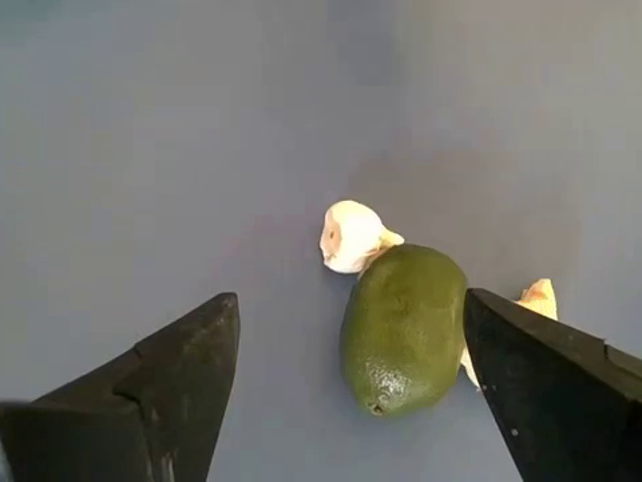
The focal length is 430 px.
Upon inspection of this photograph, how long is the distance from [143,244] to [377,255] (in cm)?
11.9

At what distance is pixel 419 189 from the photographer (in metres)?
0.241

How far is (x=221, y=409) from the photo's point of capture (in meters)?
0.091

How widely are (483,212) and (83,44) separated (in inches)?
10.94

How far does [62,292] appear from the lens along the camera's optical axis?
206 mm

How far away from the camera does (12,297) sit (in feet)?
0.670

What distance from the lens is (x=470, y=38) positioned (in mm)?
298

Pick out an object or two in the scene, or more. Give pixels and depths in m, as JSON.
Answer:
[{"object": "green lime", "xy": [401, 328], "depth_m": 0.158}]

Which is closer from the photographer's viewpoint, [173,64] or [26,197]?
[26,197]

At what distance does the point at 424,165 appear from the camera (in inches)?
9.76

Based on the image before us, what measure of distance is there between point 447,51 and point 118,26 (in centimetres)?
22.7

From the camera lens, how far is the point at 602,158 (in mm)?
254

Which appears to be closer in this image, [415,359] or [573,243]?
[415,359]

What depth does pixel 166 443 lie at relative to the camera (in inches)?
2.56

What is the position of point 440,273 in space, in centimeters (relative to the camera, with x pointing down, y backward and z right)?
(1.3, -17.1, 4.7)

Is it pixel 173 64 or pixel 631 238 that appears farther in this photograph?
pixel 173 64

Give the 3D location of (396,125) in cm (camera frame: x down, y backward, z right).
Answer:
(-6.9, -26.0, 4.5)

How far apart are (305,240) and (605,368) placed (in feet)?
0.548
